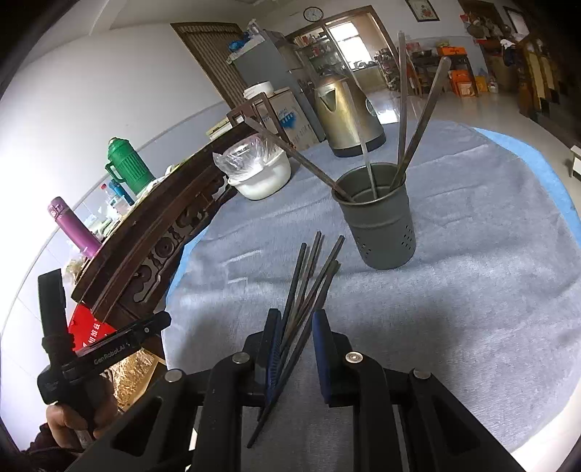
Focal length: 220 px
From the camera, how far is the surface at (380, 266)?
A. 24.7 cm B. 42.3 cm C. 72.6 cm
A

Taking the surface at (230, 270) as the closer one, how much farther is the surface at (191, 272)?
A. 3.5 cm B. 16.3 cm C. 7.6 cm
C

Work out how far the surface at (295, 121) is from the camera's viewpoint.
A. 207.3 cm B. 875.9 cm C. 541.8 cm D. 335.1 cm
A

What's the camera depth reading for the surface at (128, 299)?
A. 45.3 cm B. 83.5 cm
A

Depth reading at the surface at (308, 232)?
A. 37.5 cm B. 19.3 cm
A

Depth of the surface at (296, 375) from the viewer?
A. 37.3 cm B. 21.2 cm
B

